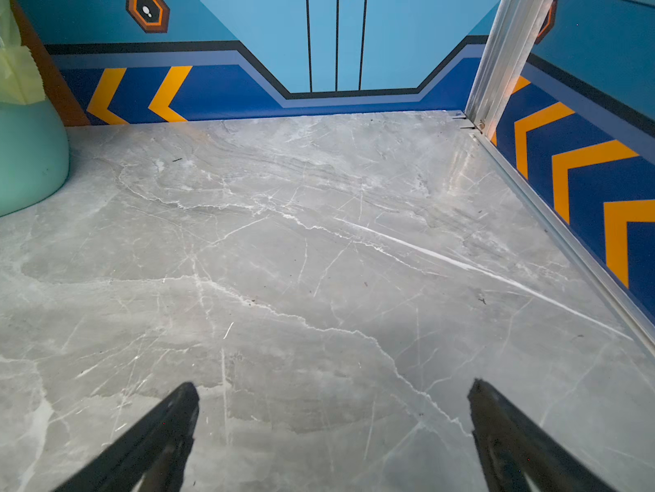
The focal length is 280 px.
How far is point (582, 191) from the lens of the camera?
30.1cm

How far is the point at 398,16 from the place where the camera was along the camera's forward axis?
0.352 metres

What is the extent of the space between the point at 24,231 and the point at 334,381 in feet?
0.984

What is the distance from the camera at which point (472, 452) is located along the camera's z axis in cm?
15.0

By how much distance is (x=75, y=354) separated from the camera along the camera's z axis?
0.184 metres

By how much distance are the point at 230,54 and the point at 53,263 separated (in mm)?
300

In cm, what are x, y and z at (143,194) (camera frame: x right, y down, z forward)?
(-18.5, -4.9, 28.2)

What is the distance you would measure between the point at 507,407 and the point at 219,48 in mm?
442

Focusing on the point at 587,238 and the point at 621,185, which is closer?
the point at 621,185

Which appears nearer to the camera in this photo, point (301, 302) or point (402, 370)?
point (402, 370)

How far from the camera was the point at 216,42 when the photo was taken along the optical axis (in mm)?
353

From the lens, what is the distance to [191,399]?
97 mm

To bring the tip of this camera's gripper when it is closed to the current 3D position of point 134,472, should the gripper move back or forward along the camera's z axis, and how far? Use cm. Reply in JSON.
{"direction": "back", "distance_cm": 2.3}

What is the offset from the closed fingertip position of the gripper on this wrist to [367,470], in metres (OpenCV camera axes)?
(0.020, 0.061, 0.051)

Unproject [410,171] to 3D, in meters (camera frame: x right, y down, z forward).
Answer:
(0.094, -0.079, 0.308)

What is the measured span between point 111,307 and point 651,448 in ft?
1.129

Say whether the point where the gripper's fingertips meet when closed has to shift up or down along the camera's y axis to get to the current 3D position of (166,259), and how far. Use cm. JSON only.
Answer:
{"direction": "up", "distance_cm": 3.7}

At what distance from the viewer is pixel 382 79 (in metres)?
0.404

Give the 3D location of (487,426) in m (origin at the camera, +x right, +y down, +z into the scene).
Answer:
(0.050, 0.053, 0.087)

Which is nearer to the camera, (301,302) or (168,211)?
(301,302)

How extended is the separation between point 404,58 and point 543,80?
0.587 ft

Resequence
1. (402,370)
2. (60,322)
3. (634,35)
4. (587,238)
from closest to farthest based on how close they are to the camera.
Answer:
(402,370) → (60,322) → (634,35) → (587,238)

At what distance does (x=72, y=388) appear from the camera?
0.172 meters

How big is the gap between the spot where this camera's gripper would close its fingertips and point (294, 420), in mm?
81

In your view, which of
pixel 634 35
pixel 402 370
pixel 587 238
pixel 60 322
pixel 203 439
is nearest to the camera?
pixel 203 439

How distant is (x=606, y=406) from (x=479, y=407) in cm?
14.2

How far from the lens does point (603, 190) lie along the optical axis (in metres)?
0.280
